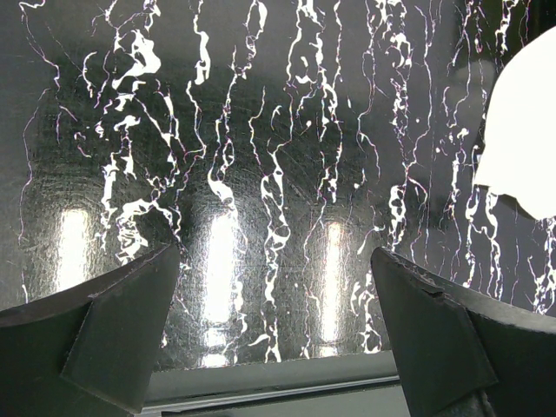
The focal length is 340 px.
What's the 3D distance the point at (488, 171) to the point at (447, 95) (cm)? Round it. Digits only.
12
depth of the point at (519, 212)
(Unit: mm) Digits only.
499
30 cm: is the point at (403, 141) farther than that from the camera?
yes
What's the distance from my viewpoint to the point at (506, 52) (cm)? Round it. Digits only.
49
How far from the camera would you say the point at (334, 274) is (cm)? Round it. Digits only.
38
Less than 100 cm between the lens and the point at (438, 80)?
yes
